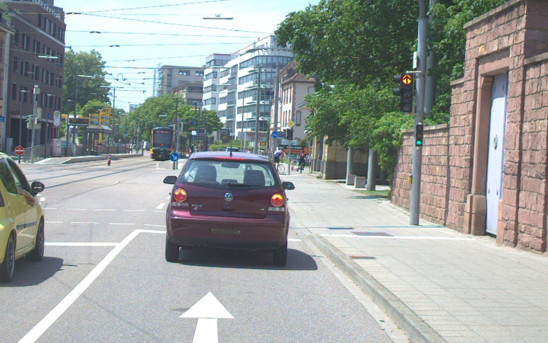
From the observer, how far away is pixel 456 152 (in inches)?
1016

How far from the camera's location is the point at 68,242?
1817cm

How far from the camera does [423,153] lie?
3055 centimetres

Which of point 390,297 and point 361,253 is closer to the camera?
point 390,297

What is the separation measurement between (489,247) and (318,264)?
3600mm

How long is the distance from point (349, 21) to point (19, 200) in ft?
76.6

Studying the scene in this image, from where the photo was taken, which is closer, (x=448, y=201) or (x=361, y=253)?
(x=361, y=253)

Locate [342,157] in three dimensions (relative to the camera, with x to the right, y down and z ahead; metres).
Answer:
(3.91, -0.78, 69.80)

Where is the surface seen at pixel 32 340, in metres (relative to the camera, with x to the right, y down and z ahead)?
(-1.90, 1.32, 9.59)

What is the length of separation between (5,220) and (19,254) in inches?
17.5

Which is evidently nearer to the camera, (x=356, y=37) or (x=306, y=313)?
(x=306, y=313)

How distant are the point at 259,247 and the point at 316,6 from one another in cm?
2574

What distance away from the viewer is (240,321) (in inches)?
429

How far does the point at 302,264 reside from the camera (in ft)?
54.3

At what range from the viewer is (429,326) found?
1003 cm

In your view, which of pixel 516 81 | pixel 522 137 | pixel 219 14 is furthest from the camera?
pixel 219 14

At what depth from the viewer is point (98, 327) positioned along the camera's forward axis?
1037 centimetres

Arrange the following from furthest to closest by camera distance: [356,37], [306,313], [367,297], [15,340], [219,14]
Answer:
[219,14]
[356,37]
[367,297]
[306,313]
[15,340]

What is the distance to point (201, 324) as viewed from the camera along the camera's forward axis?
10.7 meters

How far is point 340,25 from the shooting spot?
119 feet

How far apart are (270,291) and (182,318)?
7.68 ft

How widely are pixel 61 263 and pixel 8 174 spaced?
2232 millimetres

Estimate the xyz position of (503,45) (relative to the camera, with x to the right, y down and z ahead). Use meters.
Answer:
(3.94, -2.15, 21.19)
